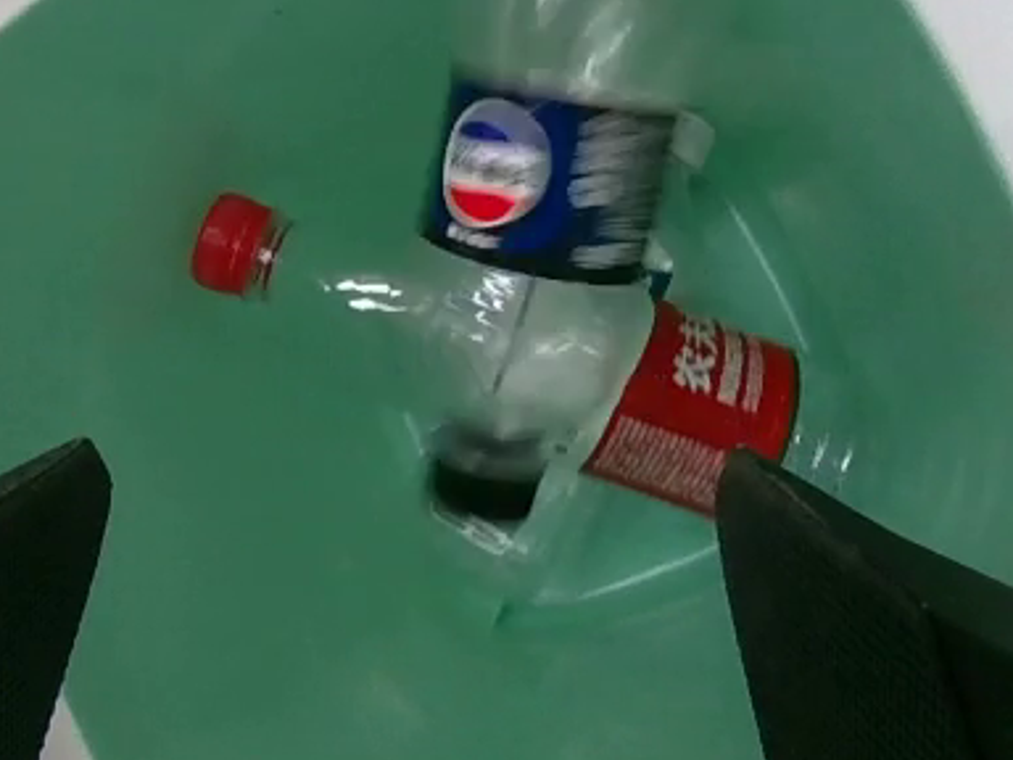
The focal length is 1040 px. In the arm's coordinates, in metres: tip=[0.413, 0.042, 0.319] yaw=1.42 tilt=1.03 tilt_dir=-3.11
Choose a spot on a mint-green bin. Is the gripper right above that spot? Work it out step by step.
Mint-green bin: pixel (302, 716)
Spot straight below the gripper: (599, 467)
Offset right in the picture ~ -0.063 m
Offset up in the picture ~ -0.063 m
Picture right, in the arm's axes = (cos(yaw), sin(yaw)) = (cos(1.42), sin(1.42)) = (0.150, 0.989)
Picture up, in the arm's axes = (-sin(yaw), cos(yaw)) = (-0.989, 0.150)
Move = offset right * picture right + offset up * picture up = -0.063 * (0.150, 0.989) + (-0.063) * (-0.989, 0.150) = (0.053, -0.072) m
Goal = tip + move = (0.413, 0.042) + (0.053, -0.072) = (0.466, -0.030) m
Distance to move = sqrt(0.053**2 + (-0.072)**2) = 0.089 m
Lined up (within 0.02 m)? 0.089 >= 0.02, so no
